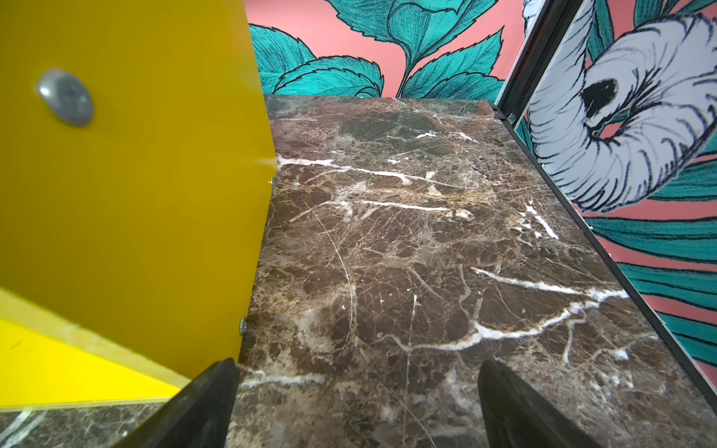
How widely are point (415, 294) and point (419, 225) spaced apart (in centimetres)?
6.3

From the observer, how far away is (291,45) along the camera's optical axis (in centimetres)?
35.7

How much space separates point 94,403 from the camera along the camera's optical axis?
0.134 metres

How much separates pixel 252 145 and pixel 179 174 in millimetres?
95

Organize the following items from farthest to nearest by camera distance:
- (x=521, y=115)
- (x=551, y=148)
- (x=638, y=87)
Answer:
(x=521, y=115) → (x=551, y=148) → (x=638, y=87)

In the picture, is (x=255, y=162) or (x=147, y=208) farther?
(x=255, y=162)

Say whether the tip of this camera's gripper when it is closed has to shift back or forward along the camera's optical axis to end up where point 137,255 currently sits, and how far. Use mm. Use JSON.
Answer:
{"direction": "back", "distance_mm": 19}

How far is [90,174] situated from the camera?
0.062 metres

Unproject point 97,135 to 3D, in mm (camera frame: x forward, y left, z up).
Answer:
(63, 65, 23)

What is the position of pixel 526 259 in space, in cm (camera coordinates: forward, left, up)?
(20.7, -14.1, -2.1)

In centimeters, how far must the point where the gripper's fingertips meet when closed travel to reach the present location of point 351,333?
7.2

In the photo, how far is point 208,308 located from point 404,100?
35.3 cm

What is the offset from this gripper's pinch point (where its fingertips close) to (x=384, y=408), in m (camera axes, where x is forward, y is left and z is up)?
(0.047, -0.017, -0.043)

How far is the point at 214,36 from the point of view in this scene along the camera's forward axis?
12.7cm

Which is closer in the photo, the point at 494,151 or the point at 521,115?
the point at 494,151

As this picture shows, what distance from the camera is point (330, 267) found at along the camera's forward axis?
0.194 meters

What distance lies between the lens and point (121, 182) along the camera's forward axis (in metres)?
0.071

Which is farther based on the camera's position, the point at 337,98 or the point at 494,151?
the point at 337,98

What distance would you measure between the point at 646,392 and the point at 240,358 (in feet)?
0.815

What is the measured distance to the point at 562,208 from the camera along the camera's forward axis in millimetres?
246

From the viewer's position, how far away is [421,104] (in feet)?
1.179

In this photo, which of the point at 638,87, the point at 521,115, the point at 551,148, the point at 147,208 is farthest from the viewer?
the point at 521,115

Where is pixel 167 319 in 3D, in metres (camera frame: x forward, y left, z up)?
(0.089, 0.066, -0.029)

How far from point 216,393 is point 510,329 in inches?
6.97

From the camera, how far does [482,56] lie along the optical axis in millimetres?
374

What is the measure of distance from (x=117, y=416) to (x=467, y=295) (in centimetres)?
22.2

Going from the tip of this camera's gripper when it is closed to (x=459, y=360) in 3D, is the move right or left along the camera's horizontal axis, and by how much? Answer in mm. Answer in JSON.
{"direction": "right", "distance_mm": 66}
